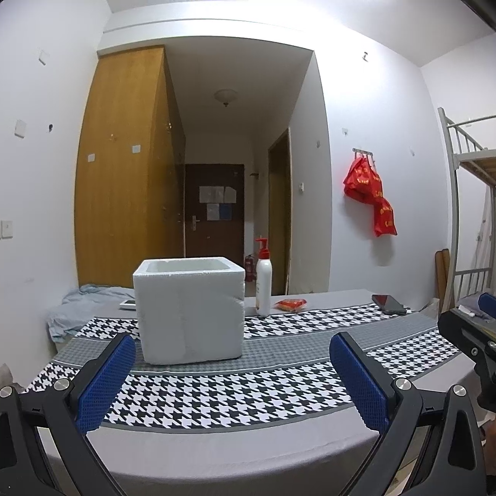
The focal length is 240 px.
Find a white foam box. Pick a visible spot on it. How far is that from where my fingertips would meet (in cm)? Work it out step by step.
Where the fingertips would meet: at (231, 326), depth ≈ 13.1 cm
White foam box: at (190, 302), depth ≈ 35.9 cm
Forward = object depth - fingertip depth = 35.9 - 13.1 = 22.8 cm
Right of the fingertips ≈ -6.3 cm
Down from the fingertips ≈ 2.3 cm
Total distance = sqrt(forward^2 + right^2 + down^2) = sqrt(22.8^2 + (-6.3)^2 + 2.3^2) = 23.8 cm
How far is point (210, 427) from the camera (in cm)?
23.4
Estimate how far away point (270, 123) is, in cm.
278.6
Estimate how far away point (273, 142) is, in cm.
270.7
